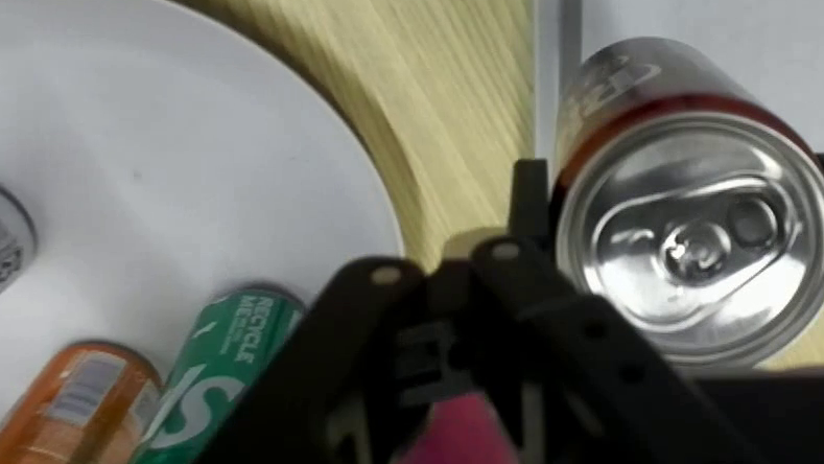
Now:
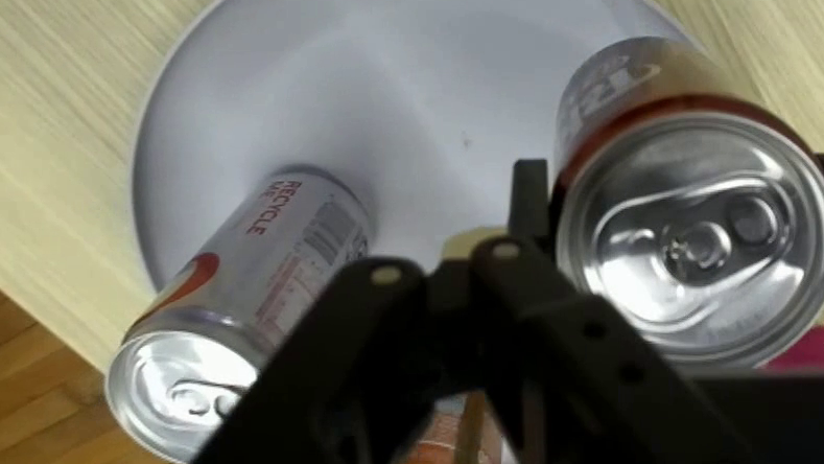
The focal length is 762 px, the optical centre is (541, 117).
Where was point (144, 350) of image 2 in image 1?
out of view
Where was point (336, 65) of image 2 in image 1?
[12, 85]
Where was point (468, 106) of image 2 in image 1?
[140, 143]
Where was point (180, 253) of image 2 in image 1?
out of view
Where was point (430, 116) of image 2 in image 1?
[103, 146]
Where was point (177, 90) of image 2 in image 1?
out of view
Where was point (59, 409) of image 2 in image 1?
out of view
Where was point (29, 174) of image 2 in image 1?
out of view
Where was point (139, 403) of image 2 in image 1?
out of view
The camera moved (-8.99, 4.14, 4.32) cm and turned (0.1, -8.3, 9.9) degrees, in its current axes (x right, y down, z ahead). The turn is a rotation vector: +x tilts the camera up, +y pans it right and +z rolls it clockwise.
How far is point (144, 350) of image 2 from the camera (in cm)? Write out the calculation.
In image 1: out of view, so can't triangulate
Depth ≈ 23.0 cm
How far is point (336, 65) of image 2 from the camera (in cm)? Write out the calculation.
In image 1: (12, 85)
Lens distortion: small
Corrected for the turn = (12, 85) rotated by (-0.1, 8.3, -9.9) degrees = (163, 164)
Shift in x = 163 - 336 = -173 px
Pixels from centre = 163 - 541 = -378 px
Depth = (focal length × move right - pixels from centre × move ahead) / shift = (762 × (-8.99) - (-378) × 4.32) / (-173) = (-6850.38 - (-1632.96)) / (-173) = -5217.42 / (-173) = 30.2 cm
